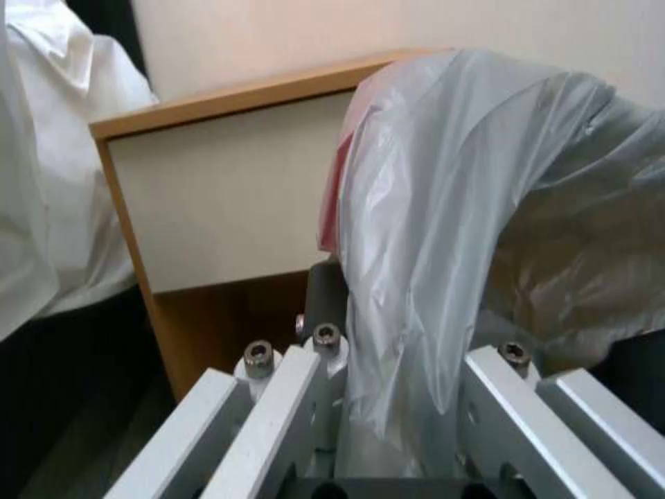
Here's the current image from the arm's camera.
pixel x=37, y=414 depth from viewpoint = 35.5 cm
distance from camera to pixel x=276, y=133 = 34.8 cm
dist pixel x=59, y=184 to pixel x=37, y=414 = 18.7 cm
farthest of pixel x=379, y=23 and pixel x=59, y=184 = pixel x=379, y=23
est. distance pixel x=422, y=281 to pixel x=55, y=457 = 48.5 cm
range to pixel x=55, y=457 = 38.5 cm
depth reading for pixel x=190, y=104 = 33.3 cm
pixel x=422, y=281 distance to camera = 9.1 cm
